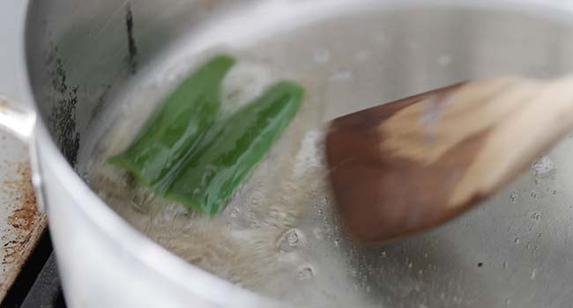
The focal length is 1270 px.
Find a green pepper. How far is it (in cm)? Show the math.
Pixel: (211, 147)
Edge pixels: (140, 180), (301, 101)
Size in the image = √((301 - 140)² + (180 - 101)²) = 179 px
Physical size ≈ 7.5 cm
Distance from the camera = focal length × physical size / size in the image = 1270 × 7.5 / 179 = 53.2 cm
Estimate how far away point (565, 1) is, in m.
0.609
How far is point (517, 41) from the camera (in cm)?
59.4
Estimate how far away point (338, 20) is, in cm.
60.8
